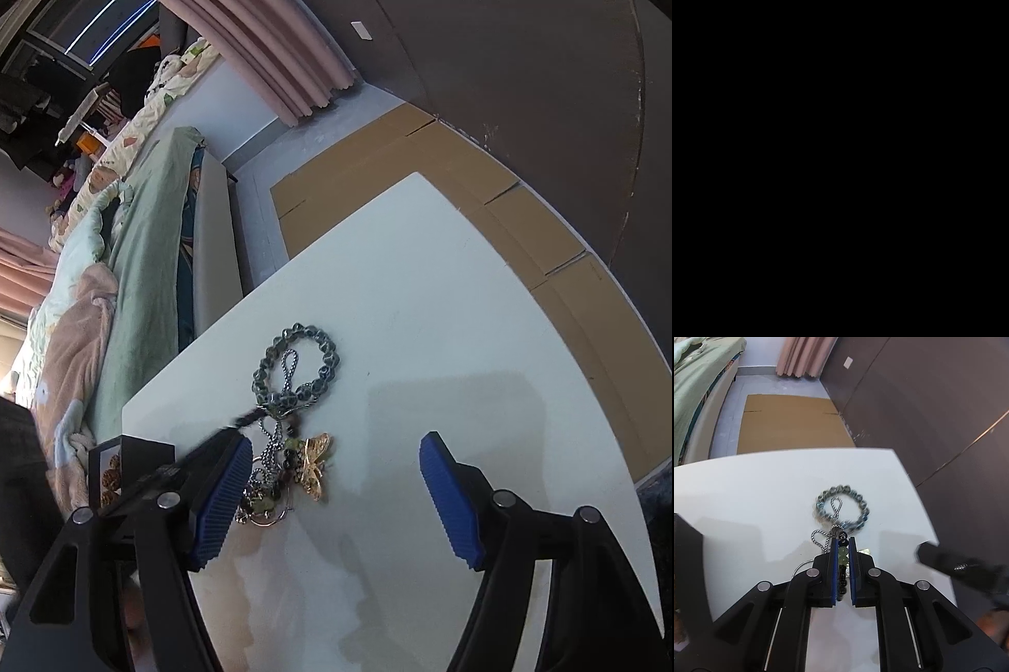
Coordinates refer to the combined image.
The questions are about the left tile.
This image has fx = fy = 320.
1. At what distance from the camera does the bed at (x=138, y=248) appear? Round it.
0.60 m
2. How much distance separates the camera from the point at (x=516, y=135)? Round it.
0.53 m
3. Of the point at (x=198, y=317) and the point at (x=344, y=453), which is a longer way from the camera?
The point at (x=198, y=317)
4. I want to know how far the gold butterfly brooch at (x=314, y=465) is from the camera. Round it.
0.19 m
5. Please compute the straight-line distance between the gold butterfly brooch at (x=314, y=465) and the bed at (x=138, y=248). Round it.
0.66 m
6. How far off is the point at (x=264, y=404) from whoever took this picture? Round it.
0.22 m
